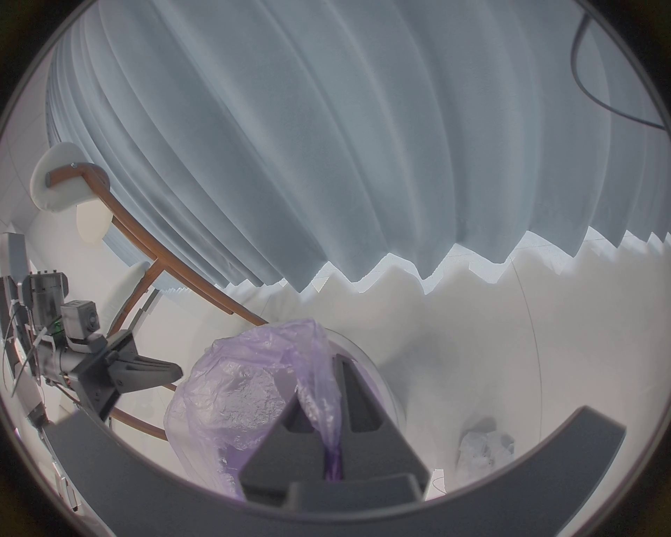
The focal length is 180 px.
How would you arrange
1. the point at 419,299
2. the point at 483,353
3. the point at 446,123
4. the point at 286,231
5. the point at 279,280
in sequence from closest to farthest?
the point at 446,123 → the point at 483,353 → the point at 419,299 → the point at 286,231 → the point at 279,280

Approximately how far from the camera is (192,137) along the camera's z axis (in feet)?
0.88

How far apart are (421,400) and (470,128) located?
0.47 metres

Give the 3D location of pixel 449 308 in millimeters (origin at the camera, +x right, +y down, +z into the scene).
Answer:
(260, 89, 361)

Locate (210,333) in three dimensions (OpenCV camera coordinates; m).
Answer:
(-0.577, 0.296, 0.711)

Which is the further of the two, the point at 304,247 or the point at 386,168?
the point at 304,247

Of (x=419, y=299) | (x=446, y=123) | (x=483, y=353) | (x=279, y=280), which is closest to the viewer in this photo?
(x=446, y=123)

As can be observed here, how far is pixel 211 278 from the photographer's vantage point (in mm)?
809

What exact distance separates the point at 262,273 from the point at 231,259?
0.12 metres

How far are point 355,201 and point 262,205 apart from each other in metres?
0.23

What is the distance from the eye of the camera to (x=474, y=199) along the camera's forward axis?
27.4 cm

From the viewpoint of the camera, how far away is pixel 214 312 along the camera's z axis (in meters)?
0.80

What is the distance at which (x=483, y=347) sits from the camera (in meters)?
0.28

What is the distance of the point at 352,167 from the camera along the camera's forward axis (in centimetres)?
33.7

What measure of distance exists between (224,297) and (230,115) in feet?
1.42

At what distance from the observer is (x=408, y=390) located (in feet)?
0.98

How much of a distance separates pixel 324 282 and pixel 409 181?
1.352 ft

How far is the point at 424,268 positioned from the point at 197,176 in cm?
55.3

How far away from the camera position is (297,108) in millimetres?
241

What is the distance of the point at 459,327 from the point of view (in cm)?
32.6

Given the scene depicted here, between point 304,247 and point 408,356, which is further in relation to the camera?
point 304,247

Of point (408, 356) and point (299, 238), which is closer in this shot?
point (408, 356)

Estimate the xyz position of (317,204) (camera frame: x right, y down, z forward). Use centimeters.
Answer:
(-3.4, -12.8, 34.4)
